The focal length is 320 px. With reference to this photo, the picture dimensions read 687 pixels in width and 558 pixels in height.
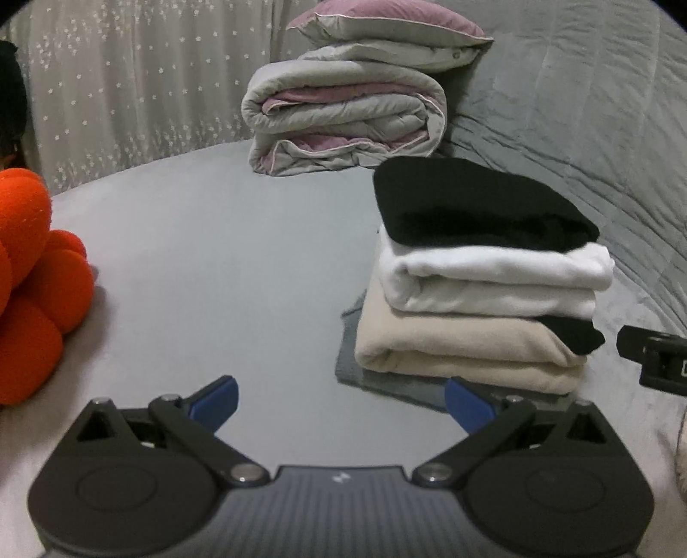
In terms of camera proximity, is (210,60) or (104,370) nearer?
(104,370)

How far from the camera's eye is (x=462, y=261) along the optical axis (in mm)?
189

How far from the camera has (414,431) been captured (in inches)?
9.03

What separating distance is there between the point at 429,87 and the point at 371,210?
0.418 meters

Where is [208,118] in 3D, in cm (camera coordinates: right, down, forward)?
(-79.4, -112.0, 160.6)

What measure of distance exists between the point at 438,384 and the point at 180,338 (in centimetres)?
25.2

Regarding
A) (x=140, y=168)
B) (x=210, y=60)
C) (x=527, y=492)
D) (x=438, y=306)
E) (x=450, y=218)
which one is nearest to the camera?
(x=527, y=492)

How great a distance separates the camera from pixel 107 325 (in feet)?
1.049

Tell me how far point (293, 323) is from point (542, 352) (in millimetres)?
228

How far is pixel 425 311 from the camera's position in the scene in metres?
0.217

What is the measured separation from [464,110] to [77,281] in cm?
91.0

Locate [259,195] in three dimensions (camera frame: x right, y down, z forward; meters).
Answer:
(-0.156, -0.212, 0.595)

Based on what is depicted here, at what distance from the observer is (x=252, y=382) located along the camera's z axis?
0.875 feet

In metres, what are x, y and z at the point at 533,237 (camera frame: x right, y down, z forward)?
(0.124, -0.043, 0.179)

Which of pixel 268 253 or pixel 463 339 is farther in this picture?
pixel 268 253

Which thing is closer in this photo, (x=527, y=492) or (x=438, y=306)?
(x=527, y=492)

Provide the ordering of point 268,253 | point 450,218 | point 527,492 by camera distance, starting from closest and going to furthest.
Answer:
point 527,492
point 450,218
point 268,253

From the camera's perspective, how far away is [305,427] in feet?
0.770

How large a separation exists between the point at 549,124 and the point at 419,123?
12.20 inches

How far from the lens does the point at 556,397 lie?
0.731ft

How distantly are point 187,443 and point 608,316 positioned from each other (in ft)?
1.423

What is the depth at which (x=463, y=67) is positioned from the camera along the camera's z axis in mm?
665

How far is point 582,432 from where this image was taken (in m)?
0.072
